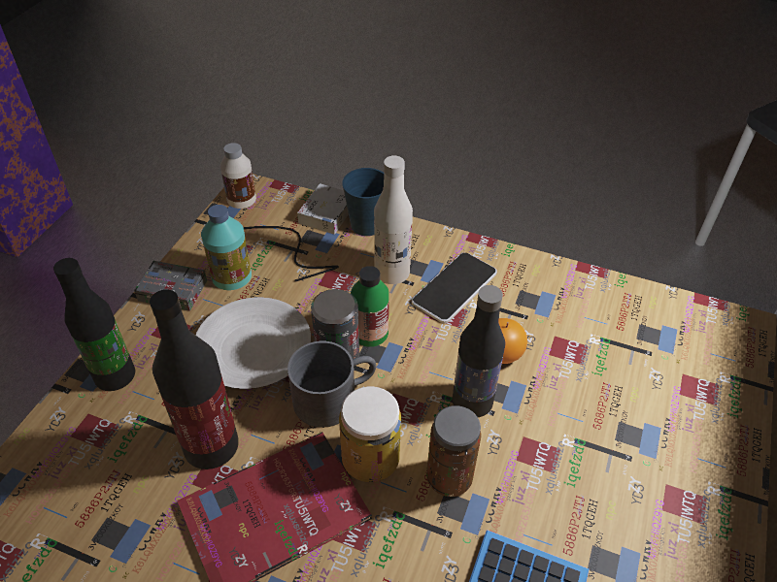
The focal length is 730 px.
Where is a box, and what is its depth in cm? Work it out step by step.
Pixel: (324, 210)
Opposite edges: (305, 202), (347, 215)
Size in pixels = √((347 - 305)² + (215 - 202)²) = 44 px
Real size ≈ 8.1 cm
Distance from the camera = focal length × real size / size in pixels = 730 × 8.1 / 44 = 134.4 cm
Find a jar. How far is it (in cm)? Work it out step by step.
Pixel: (453, 450)
Opposite edges: (429, 448), (477, 453)
Size in pixels = √((477 - 429)² + (453 - 448)²) = 48 px
Real size ≈ 5.8 cm
Distance from the camera = focal length × real size / size in pixels = 730 × 5.8 / 48 = 88.2 cm
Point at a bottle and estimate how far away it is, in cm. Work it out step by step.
Pixel: (191, 388)
Opposite edges: (158, 388), (218, 368)
Size in pixels = √((218 - 158)² + (388 - 368)²) = 63 px
Real size ≈ 7.2 cm
Distance from the camera = focal length × real size / size in pixels = 730 × 7.2 / 63 = 83.4 cm
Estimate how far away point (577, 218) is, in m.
2.322
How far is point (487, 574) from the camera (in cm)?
87.5
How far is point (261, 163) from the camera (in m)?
2.497
